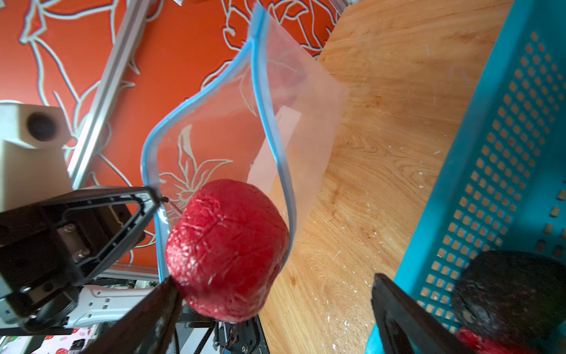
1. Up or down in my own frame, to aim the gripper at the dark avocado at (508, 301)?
down
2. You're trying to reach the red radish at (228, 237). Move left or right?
left
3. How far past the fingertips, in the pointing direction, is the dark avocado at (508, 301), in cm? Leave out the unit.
2.0
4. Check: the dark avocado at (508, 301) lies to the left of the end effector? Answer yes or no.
No
